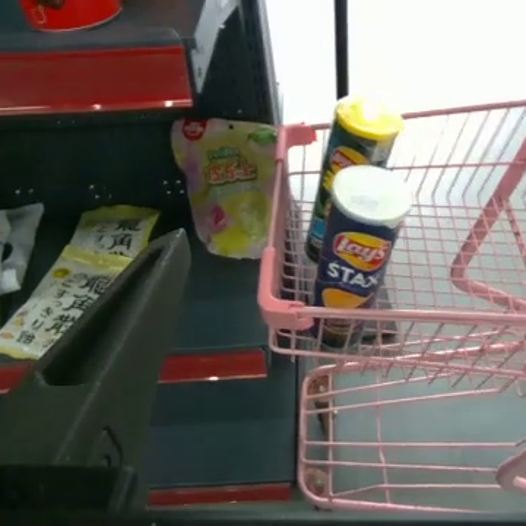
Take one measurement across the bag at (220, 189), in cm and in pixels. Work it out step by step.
Actual span ~ 19.9 cm
Endpoints: (217, 254), (225, 119)
Span in the image = sqrt((225 - 217)**2 + (254 - 119)**2) = 135 px
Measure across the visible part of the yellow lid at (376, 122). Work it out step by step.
Actual span ~ 6.7 cm
Endpoints: (336, 106), (398, 132)
Span in the image = sqrt((398 - 336)**2 + (132 - 106)**2) = 67 px
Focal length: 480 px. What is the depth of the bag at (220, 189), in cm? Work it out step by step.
Depth = focal length * actual span / span in the image = 480 * 19.9 / 135 = 70.8 cm
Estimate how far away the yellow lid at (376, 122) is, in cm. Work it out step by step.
Depth = focal length * actual span / span in the image = 480 * 6.7 / 67 = 48.0 cm
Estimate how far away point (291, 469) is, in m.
0.910
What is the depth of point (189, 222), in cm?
80.1
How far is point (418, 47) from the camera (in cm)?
245.2
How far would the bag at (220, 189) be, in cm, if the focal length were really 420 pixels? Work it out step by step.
Depth = focal length * actual span / span in the image = 420 * 19.9 / 135 = 61.9 cm
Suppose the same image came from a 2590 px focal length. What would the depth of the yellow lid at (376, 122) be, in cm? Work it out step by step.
Depth = focal length * actual span / span in the image = 2590 * 6.7 / 67 = 259.0 cm
